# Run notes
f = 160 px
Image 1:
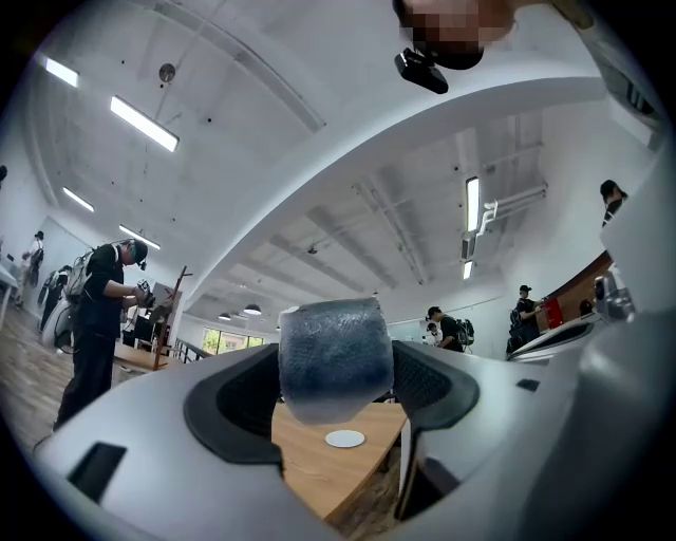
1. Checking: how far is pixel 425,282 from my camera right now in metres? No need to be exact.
5.5
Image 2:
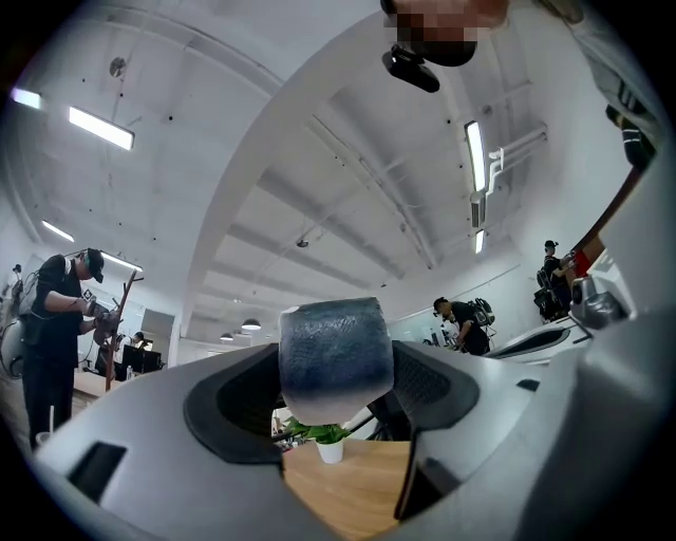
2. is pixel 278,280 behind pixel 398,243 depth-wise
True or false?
True.
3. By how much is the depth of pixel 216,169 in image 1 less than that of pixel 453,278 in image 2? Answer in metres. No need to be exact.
2.4
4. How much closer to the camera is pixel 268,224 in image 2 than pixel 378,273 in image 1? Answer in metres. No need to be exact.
2.1
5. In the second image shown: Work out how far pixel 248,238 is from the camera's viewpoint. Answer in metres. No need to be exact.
3.1
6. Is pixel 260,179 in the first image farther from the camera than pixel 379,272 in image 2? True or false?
False.
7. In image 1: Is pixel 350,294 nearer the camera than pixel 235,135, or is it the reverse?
pixel 235,135
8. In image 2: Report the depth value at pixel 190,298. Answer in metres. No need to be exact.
2.0
